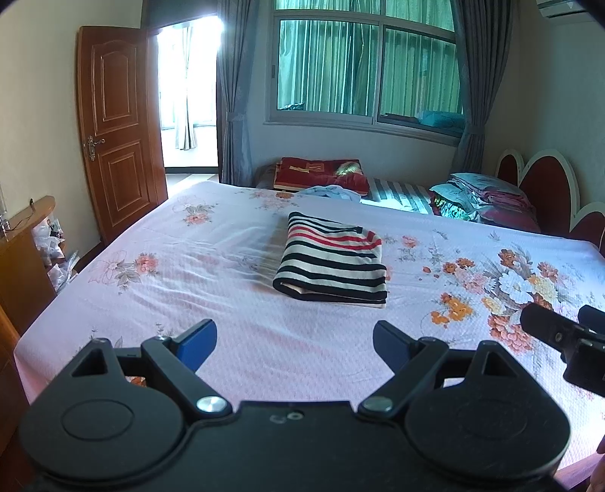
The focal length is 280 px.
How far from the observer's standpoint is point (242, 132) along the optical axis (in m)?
2.077

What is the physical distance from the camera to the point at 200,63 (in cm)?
307.1

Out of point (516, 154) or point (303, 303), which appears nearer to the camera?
point (303, 303)

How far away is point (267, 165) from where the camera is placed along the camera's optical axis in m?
2.269

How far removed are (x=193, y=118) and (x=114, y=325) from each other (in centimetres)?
393.5

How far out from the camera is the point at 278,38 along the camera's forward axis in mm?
1765

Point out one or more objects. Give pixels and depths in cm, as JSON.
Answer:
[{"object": "striped garment", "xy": [332, 259], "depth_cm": 57.9}, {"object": "bed", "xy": [264, 340], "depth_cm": 44.7}]

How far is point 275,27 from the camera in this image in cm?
170.5

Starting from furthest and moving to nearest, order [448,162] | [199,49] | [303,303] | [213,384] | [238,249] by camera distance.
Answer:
[199,49] → [448,162] → [238,249] → [303,303] → [213,384]

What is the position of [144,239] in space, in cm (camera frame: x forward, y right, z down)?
(65.3, -39.2, -4.4)

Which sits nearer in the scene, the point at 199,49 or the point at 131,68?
the point at 131,68

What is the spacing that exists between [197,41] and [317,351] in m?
4.249

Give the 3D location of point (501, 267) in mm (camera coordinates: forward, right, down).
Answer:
(652, 596, 32)

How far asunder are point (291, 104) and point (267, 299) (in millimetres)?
2185

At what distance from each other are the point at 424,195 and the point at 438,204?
0.242 meters

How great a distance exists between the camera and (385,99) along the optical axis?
2049 millimetres

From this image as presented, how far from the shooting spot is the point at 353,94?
6.725ft

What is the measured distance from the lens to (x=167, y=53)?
3.094m
